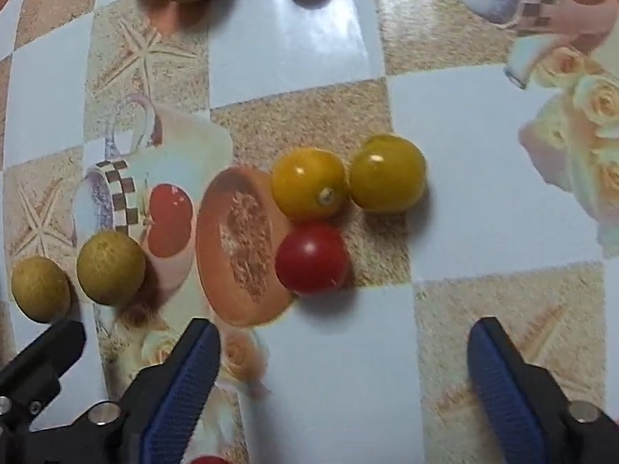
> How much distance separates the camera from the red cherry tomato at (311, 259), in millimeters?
Roughly 119 mm.
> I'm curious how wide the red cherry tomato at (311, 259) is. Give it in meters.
It measures about 0.021 m.
